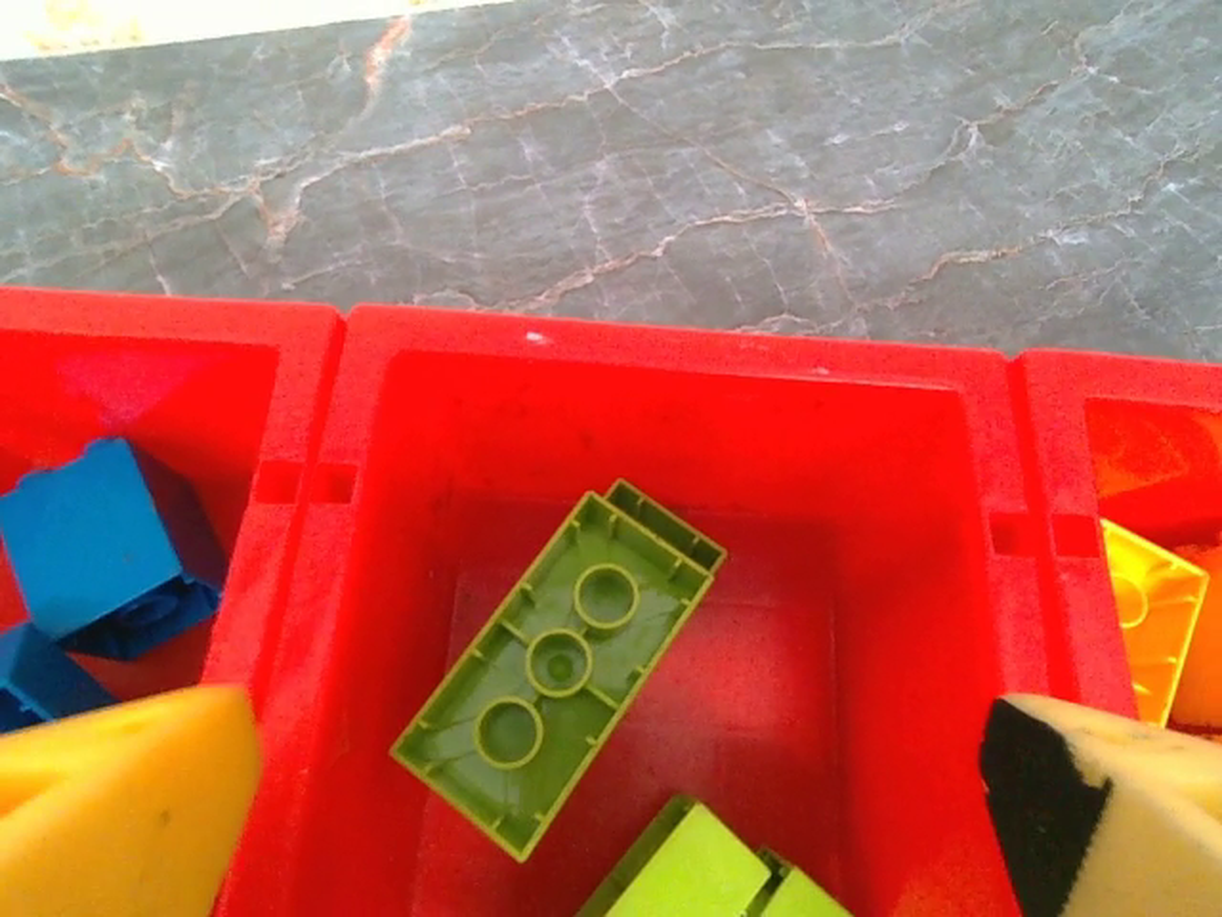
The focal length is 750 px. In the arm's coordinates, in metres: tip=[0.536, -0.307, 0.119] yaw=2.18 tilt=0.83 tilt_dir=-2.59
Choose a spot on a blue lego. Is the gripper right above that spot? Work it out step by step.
Blue lego: at (117, 558)
Where the gripper would land: (599, 746)
Gap right in the image ≈ -0.105 m
Gap up in the image ≈ 0.039 m
Image right, in the arm's axes = (cos(yaw), sin(yaw)) = (cos(2.18), sin(2.18)) = (-0.572, 0.820)
Image up, in the arm's axes = (-sin(yaw), cos(yaw)) = (-0.820, -0.572)
Move = gap right * image right + gap up * image up = -0.105 * (-0.572, 0.820) + 0.039 * (-0.820, -0.572) = (0.028, -0.108) m
New position = tip + move = (0.536, -0.307) + (0.028, -0.108) = (0.564, -0.415) m
Length of the move = sqrt(0.028^2 + (-0.108)^2) = 0.112 m
Lined up (within 0.02 m)? 0.112 >= 0.02, so no
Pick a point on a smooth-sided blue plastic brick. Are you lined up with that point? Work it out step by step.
Smooth-sided blue plastic brick: at (44, 686)
Where the gripper would land: (599, 746)
Gap right in the image ≈ -0.108 m
Gap up in the image ≈ 0.012 m
Image right, in the arm's axes = (cos(yaw), sin(yaw)) = (cos(2.18), sin(2.18)) = (-0.572, 0.820)
Image up, in the arm's axes = (-sin(yaw), cos(yaw)) = (-0.820, -0.572)
Move = gap right * image right + gap up * image up = -0.108 * (-0.572, 0.820) + 0.012 * (-0.820, -0.572) = (0.052, -0.095) m
New position = tip + move = (0.536, -0.307) + (0.052, -0.095) = (0.588, -0.402) m
Length of the move = sqrt(0.052^2 + (-0.095)^2) = 0.108 m
Lined up (within 0.02 m)? 0.108 >= 0.02, so no
